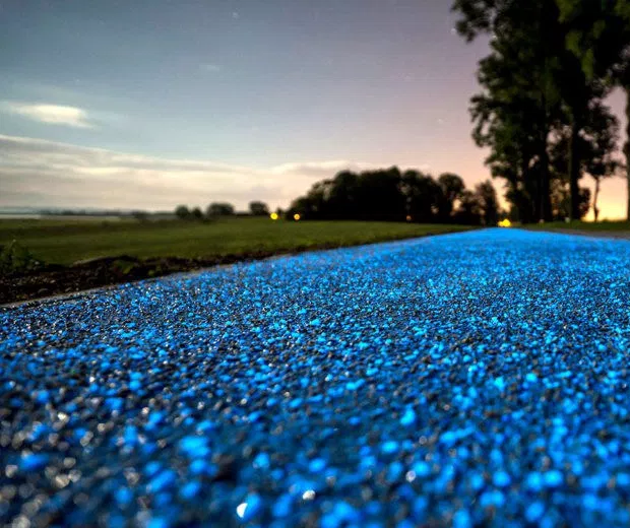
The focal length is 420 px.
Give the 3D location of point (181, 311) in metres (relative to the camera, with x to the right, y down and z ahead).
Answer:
(-1.82, 0.64, 5.68)

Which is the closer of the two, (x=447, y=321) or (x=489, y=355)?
(x=489, y=355)

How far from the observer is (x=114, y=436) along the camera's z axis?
2449 mm

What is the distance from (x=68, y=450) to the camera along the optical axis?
2.31 m

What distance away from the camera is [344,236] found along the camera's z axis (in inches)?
1036

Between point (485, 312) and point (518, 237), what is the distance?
19971mm

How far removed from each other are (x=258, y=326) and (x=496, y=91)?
144 ft

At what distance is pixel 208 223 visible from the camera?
50.4 meters

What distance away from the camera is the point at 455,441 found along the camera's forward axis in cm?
237

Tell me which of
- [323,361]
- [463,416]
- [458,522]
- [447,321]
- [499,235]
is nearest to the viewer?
[458,522]

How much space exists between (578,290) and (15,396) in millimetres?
7148

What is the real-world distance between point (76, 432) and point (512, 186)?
6128 cm

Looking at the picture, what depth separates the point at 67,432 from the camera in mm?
2482

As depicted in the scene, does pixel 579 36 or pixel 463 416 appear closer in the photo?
pixel 463 416

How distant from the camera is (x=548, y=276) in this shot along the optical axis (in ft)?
26.2

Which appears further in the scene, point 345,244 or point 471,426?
point 345,244

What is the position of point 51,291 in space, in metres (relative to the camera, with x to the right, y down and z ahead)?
(-4.58, 0.49, 7.25)

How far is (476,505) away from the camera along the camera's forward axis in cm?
190

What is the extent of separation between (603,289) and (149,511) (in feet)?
23.2

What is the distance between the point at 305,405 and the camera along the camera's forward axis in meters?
2.82

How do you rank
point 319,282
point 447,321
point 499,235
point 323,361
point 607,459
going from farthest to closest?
point 499,235, point 319,282, point 447,321, point 323,361, point 607,459

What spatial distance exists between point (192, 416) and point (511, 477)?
1.86 m

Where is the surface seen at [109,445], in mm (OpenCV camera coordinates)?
(-1162, 1024, 2355)
